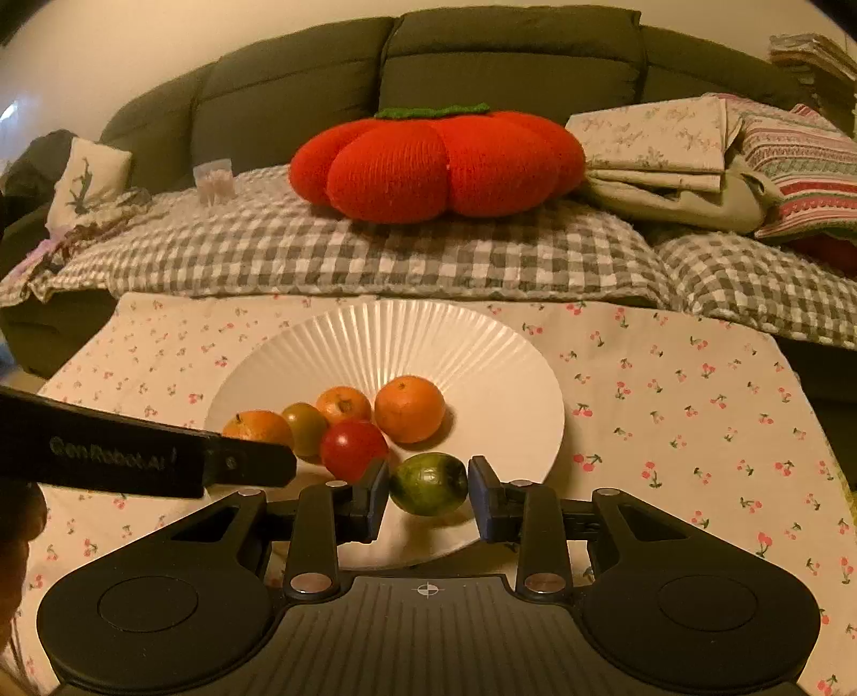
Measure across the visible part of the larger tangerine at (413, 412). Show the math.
Actual size: about 4.1 cm
Opposite edges: (385, 385), (435, 434)
Size in pixels = sqrt((435 - 385)^2 + (434 - 385)^2) = 70 px
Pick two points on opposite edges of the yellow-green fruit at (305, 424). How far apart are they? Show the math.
Actual size: about 3.3 cm
Opposite edges: (298, 402), (317, 456)
Size in pixels = sqrt((317 - 298)^2 + (456 - 402)^2) = 57 px
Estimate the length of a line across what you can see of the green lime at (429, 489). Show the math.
Actual size: about 2.3 cm
Opposite edges: (429, 453), (429, 517)
Size in pixels = 517 - 453 = 64 px
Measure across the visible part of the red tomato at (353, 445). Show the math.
Actual size: about 3.6 cm
Opposite edges: (325, 467), (377, 428)
Size in pixels = sqrt((377 - 325)^2 + (467 - 428)^2) = 65 px
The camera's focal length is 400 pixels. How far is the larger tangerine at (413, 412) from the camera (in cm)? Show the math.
Distance = focal length * actual size / size in pixels = 400 * 4.1 / 70 = 23.4 cm
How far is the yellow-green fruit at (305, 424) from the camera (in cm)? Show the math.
Distance = focal length * actual size / size in pixels = 400 * 3.3 / 57 = 23.2 cm
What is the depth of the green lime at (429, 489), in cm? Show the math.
Distance = focal length * actual size / size in pixels = 400 * 2.3 / 64 = 14.4 cm
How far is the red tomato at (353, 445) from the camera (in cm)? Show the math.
Distance = focal length * actual size / size in pixels = 400 * 3.6 / 65 = 22.2 cm
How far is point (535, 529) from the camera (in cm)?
7.5
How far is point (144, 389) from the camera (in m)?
0.307
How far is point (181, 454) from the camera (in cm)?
9.9
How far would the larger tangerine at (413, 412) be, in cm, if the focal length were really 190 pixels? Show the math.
Distance = focal length * actual size / size in pixels = 190 * 4.1 / 70 = 11.1 cm
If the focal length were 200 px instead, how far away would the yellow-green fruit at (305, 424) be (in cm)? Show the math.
Distance = focal length * actual size / size in pixels = 200 * 3.3 / 57 = 11.6 cm
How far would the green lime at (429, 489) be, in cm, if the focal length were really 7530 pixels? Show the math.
Distance = focal length * actual size / size in pixels = 7530 * 2.3 / 64 = 270.6 cm
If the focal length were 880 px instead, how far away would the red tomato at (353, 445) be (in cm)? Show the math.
Distance = focal length * actual size / size in pixels = 880 * 3.6 / 65 = 48.7 cm
